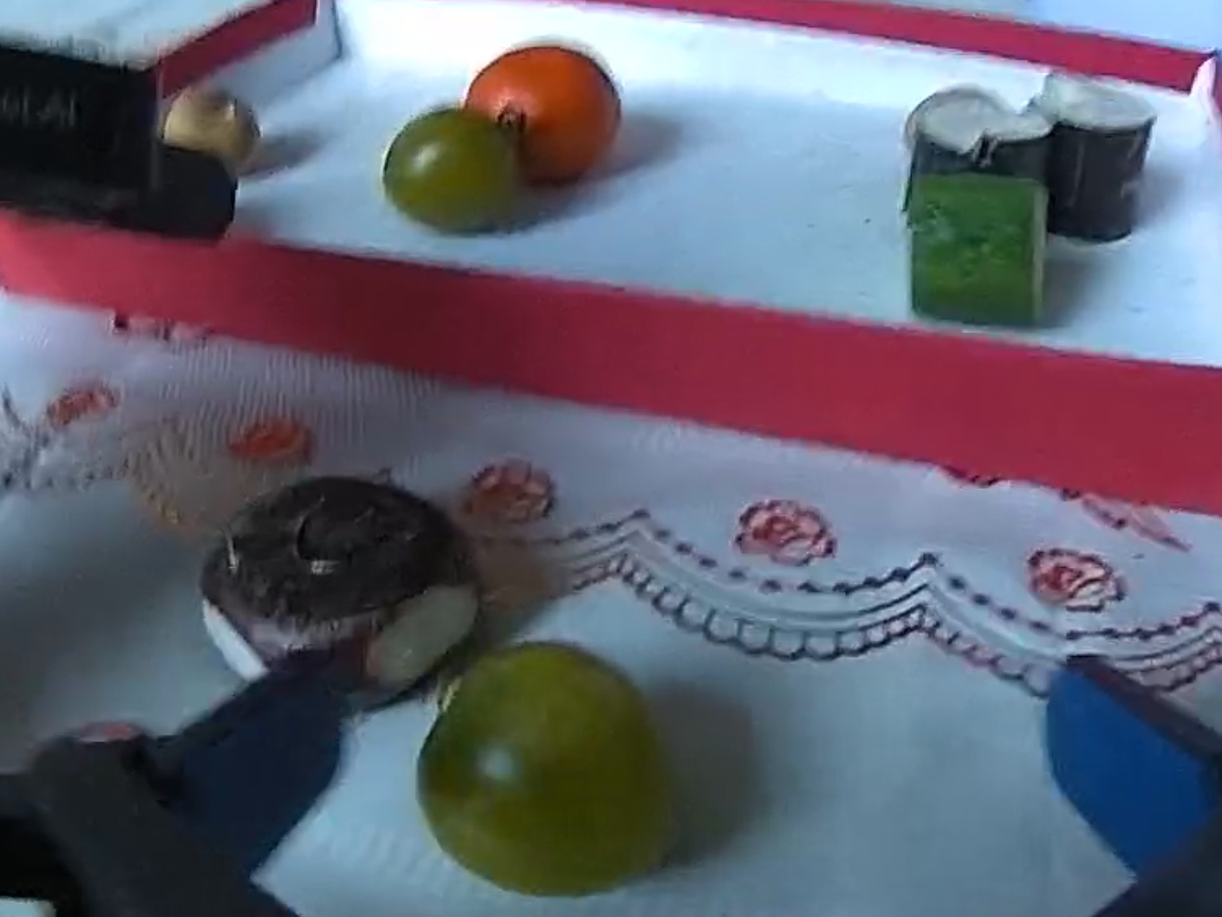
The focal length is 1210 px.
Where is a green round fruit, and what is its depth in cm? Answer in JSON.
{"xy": [544, 763], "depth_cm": 14.5}
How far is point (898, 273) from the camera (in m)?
0.296
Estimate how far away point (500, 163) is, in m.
0.305
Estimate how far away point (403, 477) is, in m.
0.235
